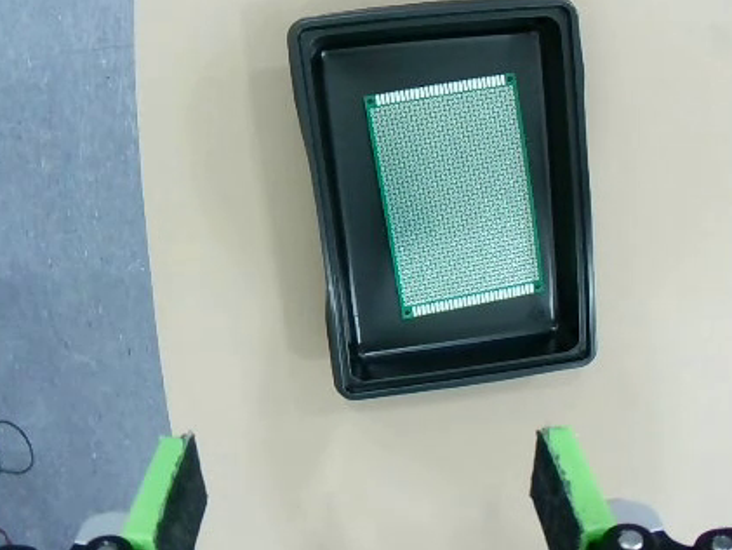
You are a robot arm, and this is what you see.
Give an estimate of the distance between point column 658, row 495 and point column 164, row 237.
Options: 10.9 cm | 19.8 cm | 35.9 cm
35.9 cm
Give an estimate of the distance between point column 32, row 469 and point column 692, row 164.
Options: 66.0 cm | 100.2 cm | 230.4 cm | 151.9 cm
151.9 cm
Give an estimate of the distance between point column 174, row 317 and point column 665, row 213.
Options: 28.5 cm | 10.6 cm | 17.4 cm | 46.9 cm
28.5 cm
